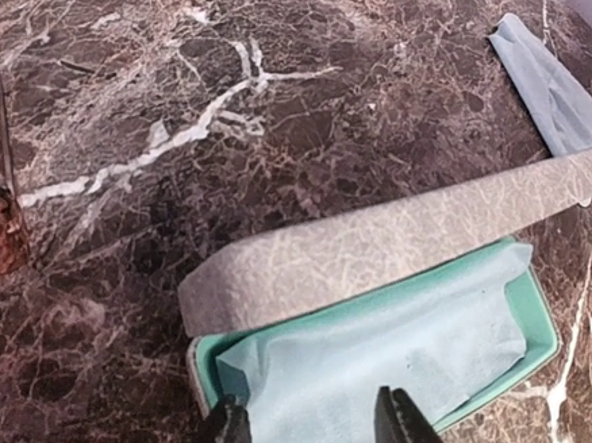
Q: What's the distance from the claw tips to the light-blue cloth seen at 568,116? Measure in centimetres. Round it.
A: 30
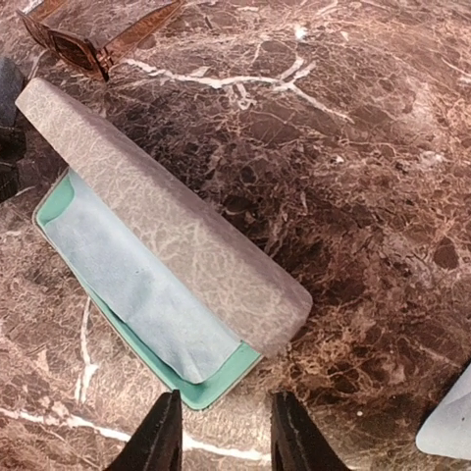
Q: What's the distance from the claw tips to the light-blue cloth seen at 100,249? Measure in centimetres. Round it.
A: 13
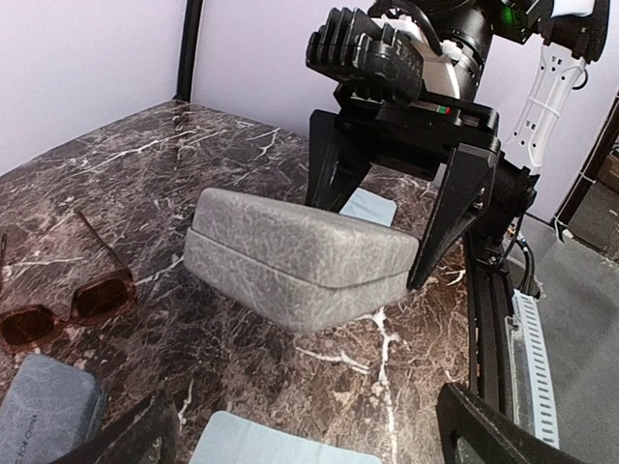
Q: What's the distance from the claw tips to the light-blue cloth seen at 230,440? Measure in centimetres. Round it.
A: 16
